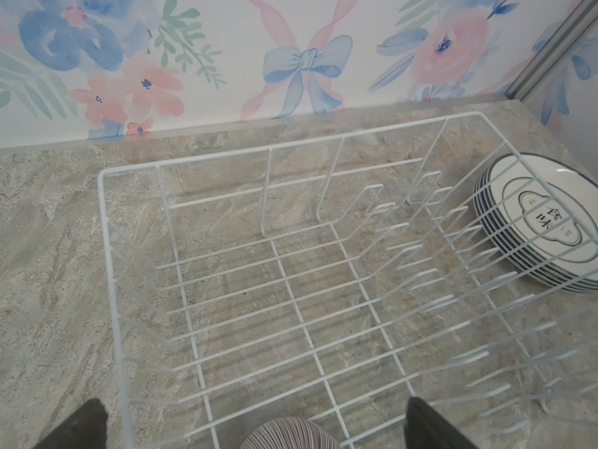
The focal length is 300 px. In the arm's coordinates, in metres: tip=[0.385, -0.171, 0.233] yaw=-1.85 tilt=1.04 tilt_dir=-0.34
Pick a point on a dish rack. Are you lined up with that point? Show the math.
Dish rack: at (314, 288)
Going straight down, the gripper lands at: (228, 438)
Gap right in the image ≈ 0.096 m
Gap up in the image ≈ 0.142 m
Image right, in the arm's axes = (cos(yaw), sin(yaw)) = (cos(-1.85), sin(-1.85)) = (-0.276, -0.961)
Image up, in the arm's axes = (-sin(yaw), cos(yaw)) = (0.961, -0.276)
Move = gap right · image right + gap up · image up = 0.096 · (-0.276, -0.961) + 0.142 · (0.961, -0.276) = (0.110, -0.131) m
New position = tip + move = (0.385, -0.171) + (0.110, -0.131) = (0.495, -0.302) m
Length of the move = √(0.110² + (-0.131)²) = 0.171 m
Lined up (within 0.02 m)? 0.171 ≥ 0.02, so no
